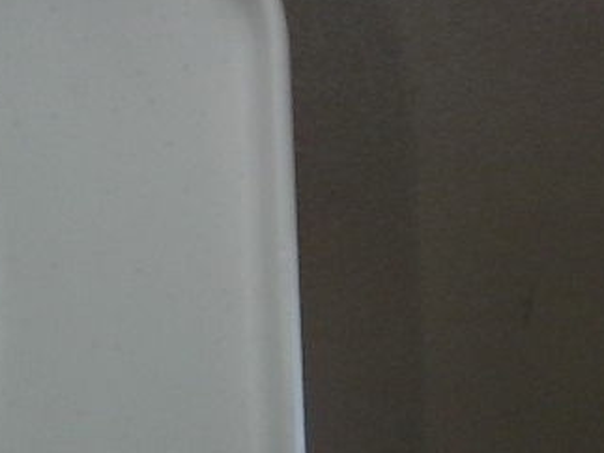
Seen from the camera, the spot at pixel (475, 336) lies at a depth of 6.3 inches.
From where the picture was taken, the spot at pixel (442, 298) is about 6.2 inches away.
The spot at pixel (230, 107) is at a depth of 6.0 inches.
